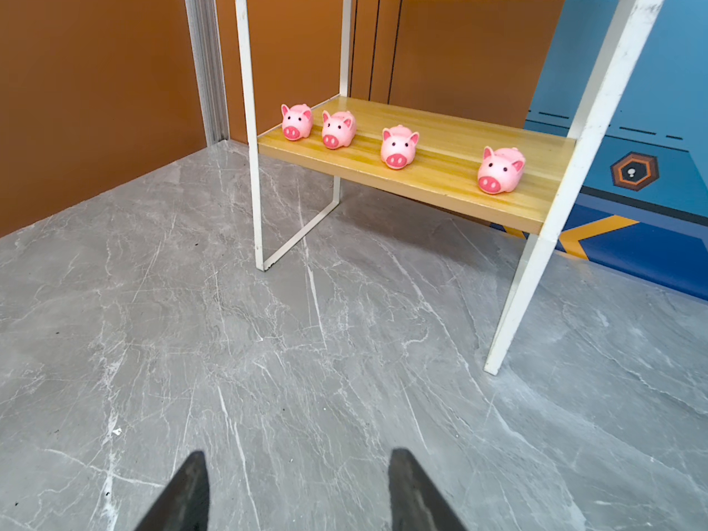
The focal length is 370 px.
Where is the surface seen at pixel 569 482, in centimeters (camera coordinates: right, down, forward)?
(16.5, 15.9, 32.9)

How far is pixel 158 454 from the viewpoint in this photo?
0.295m

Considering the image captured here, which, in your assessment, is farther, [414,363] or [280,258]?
[280,258]

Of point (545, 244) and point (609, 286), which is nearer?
point (545, 244)

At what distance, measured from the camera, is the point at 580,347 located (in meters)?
0.439

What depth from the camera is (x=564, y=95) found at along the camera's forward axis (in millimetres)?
515

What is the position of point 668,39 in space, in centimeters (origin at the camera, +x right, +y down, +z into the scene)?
(33.0, -22.8, 44.9)

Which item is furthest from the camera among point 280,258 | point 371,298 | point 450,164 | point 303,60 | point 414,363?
point 303,60

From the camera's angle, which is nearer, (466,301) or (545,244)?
(545,244)

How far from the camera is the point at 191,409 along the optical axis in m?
0.328

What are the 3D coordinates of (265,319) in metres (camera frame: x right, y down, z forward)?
(-0.103, 0.058, 0.417)

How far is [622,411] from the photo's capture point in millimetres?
384

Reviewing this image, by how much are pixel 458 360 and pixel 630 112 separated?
35.2 centimetres

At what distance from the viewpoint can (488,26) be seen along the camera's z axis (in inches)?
20.19

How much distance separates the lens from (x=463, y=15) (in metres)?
0.519

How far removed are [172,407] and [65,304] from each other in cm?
20.6

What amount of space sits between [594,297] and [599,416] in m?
0.168

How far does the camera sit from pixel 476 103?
564 millimetres

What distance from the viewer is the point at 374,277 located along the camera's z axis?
49.1 centimetres

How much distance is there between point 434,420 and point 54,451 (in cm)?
32.7

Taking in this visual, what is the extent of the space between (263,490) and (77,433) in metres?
0.171

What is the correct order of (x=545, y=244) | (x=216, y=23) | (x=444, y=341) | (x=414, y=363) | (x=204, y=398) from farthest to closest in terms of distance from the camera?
(x=216, y=23)
(x=444, y=341)
(x=414, y=363)
(x=204, y=398)
(x=545, y=244)

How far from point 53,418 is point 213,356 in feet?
0.482
